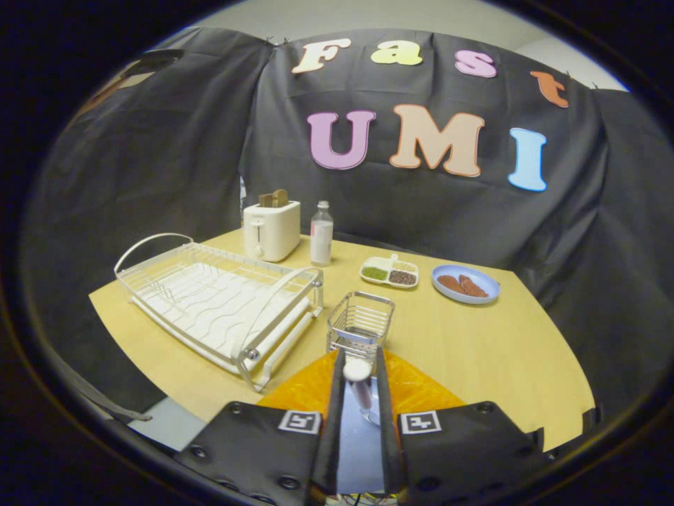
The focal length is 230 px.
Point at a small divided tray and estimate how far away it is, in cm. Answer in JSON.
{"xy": [401, 273], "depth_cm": 62.9}
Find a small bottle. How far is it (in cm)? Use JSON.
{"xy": [321, 223], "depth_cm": 60.5}
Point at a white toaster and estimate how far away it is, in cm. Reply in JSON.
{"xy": [270, 222], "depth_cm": 58.4}
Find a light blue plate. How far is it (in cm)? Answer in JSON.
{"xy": [448, 269], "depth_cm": 67.3}
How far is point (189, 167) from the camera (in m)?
0.661
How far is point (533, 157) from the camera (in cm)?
65.9
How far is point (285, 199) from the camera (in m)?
0.702
